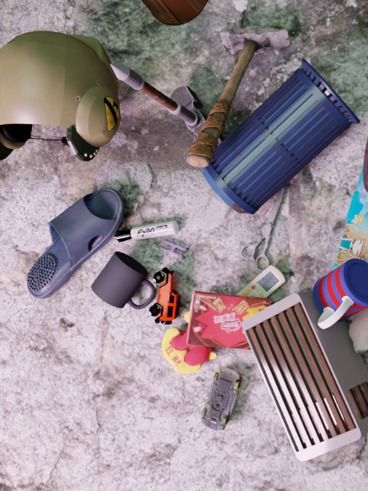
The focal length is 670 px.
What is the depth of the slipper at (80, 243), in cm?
124.9
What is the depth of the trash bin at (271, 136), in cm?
111.8
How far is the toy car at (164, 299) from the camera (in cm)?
119.2
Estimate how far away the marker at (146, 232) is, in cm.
123.6
